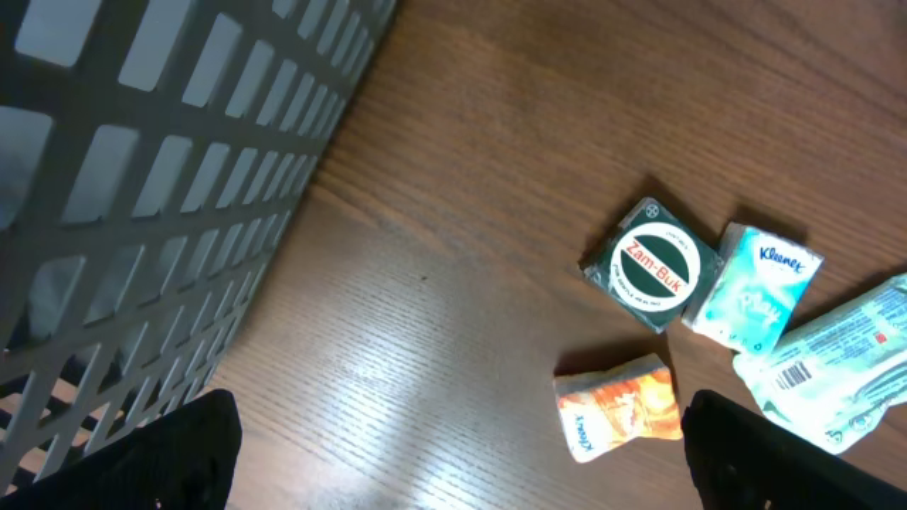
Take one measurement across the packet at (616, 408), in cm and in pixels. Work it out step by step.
Actual size ≈ 7.3 cm
Endpoints: (561, 422), (674, 394)
Apparent size = √((674 - 561)² + (422 - 394)²) = 116 px
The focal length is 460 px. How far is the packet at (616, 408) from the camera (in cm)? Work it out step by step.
Depth = focal length · actual size / apparent size = 460 · 7.3 / 116 = 28.9 cm
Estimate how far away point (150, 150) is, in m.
0.129
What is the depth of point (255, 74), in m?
0.165
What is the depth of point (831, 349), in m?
0.286
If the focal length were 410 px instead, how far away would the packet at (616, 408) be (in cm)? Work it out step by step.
Depth = focal length · actual size / apparent size = 410 · 7.3 / 116 = 25.8 cm
